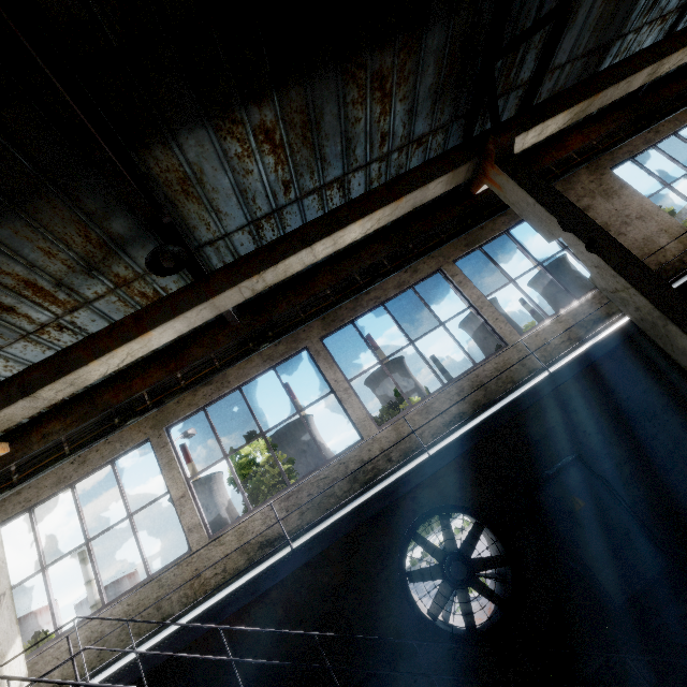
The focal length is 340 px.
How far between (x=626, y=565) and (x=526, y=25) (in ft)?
33.6

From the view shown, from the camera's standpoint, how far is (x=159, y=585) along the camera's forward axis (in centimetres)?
667

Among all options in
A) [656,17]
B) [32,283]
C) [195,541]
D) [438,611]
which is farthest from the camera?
[656,17]

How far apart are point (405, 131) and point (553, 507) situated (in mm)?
7994

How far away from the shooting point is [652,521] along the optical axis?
6.65m

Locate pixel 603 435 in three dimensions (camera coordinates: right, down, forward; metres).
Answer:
(5.51, 1.94, 7.28)

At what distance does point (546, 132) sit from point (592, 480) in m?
6.87

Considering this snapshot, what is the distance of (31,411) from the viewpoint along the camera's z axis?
5312 mm

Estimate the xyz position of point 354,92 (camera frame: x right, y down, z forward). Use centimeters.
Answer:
(20, -434, 595)

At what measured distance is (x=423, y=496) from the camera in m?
7.02

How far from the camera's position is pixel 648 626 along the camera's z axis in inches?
220

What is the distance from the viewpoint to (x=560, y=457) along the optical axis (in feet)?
23.5

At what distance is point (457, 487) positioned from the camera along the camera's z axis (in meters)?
7.04

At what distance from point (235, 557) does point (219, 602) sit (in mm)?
2587

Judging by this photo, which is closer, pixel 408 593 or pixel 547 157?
pixel 408 593

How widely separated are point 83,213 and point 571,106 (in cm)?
886

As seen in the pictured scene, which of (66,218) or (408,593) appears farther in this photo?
(408,593)

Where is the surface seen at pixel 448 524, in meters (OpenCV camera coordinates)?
(2.07, 3.57, 6.79)

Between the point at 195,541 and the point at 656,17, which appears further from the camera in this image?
the point at 656,17

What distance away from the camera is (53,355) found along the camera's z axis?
5227mm

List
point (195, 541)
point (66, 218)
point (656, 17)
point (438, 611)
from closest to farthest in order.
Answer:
point (66, 218)
point (438, 611)
point (195, 541)
point (656, 17)

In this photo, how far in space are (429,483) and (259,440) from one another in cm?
1868

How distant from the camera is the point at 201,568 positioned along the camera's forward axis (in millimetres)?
6746
